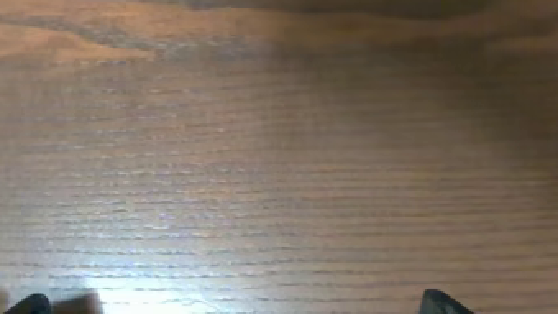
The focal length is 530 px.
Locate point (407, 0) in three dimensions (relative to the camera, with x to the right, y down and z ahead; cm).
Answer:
(5.3, -6.5, 22.7)

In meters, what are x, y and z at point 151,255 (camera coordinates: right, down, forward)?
(-0.054, 0.042, 0.223)

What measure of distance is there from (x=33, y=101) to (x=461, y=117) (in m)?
0.18

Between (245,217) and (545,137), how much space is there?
12.9 cm

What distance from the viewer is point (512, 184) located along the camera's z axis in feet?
0.76

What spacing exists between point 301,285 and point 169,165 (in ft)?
0.24

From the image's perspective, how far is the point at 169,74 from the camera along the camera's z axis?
22.2 centimetres

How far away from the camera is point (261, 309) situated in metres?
0.23

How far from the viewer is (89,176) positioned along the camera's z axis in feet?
0.73

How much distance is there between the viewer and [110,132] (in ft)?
0.73

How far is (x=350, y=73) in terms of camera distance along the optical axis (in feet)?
0.74

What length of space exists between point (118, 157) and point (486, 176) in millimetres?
154

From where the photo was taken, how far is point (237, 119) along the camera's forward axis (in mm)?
224

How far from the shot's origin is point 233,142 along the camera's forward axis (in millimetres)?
224

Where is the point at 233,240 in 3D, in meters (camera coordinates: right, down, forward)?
(-0.020, 0.035, 0.225)

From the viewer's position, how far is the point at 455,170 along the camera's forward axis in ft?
0.75

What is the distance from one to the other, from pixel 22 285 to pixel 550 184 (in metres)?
0.23

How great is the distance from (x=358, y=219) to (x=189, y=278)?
2.97 inches
